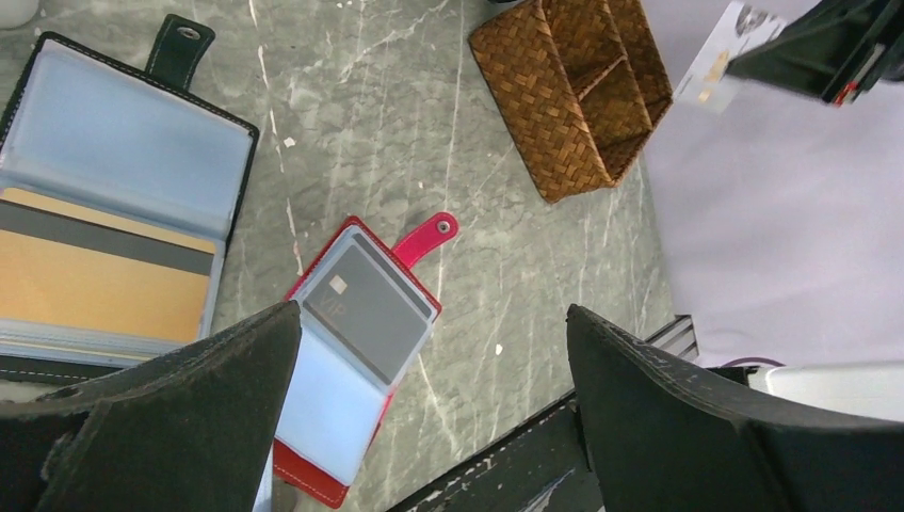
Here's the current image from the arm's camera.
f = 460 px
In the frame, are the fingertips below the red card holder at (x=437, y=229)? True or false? true
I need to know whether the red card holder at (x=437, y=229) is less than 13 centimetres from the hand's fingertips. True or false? false
